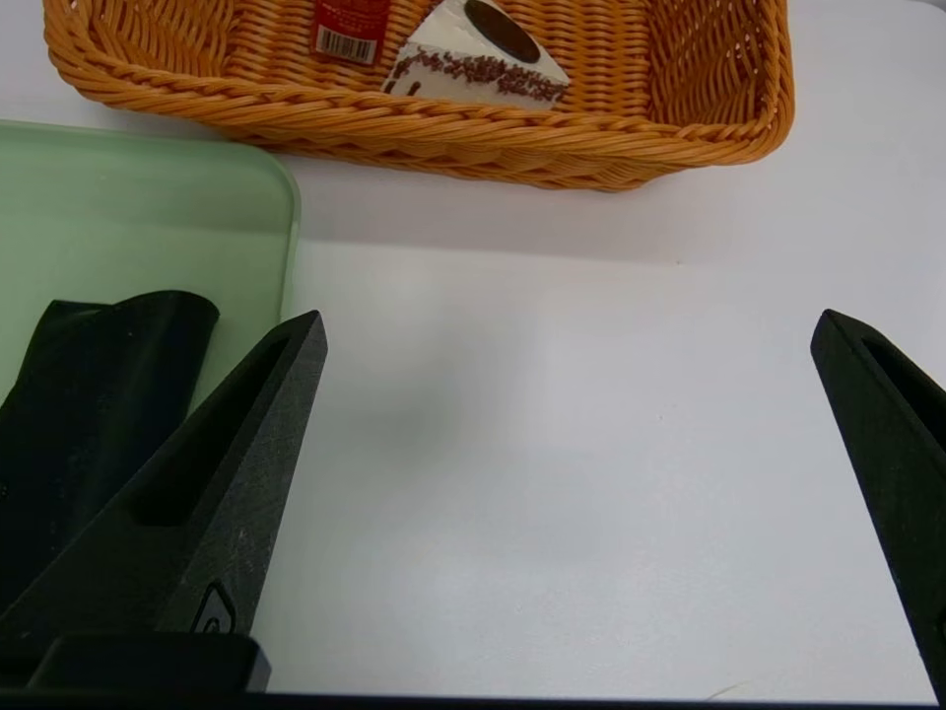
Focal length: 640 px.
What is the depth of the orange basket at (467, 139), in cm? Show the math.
Physical size ≈ 28.0 cm
Edge pixels: (83, 96), (794, 96)
Size in the image = 794 − 83 = 711 px
Distance = focal length × physical size / size in the image = 640 × 28.0 / 711 = 25.2 cm
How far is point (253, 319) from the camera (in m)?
0.30
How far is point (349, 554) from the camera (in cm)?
27.7
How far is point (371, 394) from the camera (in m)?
0.30
